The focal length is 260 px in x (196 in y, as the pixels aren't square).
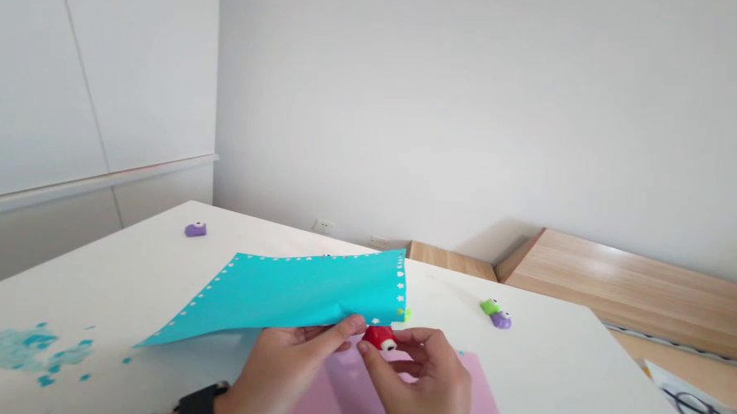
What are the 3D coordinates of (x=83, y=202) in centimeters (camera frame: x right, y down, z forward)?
(-68.4, -1.3, 63.5)

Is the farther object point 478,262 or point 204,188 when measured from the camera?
point 478,262

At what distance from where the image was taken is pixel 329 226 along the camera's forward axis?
48.66 inches

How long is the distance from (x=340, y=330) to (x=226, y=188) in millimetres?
1056

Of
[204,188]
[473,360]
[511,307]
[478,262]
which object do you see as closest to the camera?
[473,360]

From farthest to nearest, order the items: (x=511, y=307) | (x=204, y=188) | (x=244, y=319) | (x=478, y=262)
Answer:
(x=478, y=262) → (x=204, y=188) → (x=511, y=307) → (x=244, y=319)

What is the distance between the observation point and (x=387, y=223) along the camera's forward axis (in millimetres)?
1191

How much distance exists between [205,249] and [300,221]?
0.761m

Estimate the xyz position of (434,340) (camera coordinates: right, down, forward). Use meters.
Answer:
(0.063, 0.167, 0.232)

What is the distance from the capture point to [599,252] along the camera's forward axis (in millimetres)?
950

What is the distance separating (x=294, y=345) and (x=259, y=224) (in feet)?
1.284

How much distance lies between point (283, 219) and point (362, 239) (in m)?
0.397

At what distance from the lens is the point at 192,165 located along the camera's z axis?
0.907m

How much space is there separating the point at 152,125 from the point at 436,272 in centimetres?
216.0

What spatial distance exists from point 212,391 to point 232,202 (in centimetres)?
106.2

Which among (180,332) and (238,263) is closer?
(180,332)

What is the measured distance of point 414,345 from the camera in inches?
10.28

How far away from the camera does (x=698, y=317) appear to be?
98.6cm

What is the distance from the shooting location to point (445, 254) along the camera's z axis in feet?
3.733

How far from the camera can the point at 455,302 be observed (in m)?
0.492

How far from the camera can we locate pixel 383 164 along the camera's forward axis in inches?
43.07

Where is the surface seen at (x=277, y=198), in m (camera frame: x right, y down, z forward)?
(-0.402, -0.044, 1.158)

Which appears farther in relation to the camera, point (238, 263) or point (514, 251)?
point (514, 251)
